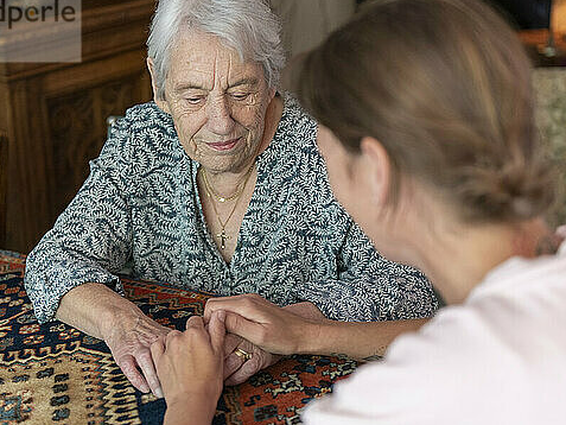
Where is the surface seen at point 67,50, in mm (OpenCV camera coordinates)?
(-820, -615, 3334)

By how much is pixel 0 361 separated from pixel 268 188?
70 centimetres

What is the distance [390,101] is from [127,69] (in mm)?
2812

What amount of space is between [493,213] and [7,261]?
3.96 feet

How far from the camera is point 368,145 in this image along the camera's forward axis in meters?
1.04

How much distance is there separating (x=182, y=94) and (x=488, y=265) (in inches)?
36.0

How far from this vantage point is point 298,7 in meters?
5.07

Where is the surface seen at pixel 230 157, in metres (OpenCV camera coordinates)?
(-0.11, -0.11, 1.82)

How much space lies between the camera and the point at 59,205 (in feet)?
11.2

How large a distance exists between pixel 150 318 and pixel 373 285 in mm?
436

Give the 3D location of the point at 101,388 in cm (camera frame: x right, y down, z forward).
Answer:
(-29, 28, 140)

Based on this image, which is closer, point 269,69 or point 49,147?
point 269,69

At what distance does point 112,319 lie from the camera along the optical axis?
156 cm

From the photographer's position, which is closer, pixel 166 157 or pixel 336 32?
pixel 336 32

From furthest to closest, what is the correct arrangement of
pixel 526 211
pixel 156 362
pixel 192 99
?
pixel 192 99, pixel 156 362, pixel 526 211

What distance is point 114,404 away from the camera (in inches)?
53.1

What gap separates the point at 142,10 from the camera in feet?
11.9

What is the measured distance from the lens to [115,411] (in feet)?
4.36

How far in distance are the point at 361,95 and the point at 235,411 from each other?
0.57 m

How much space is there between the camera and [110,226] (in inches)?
74.8

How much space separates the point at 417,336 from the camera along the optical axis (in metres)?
0.94

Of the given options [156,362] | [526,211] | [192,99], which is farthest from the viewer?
[192,99]

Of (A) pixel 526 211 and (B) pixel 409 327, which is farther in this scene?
(B) pixel 409 327
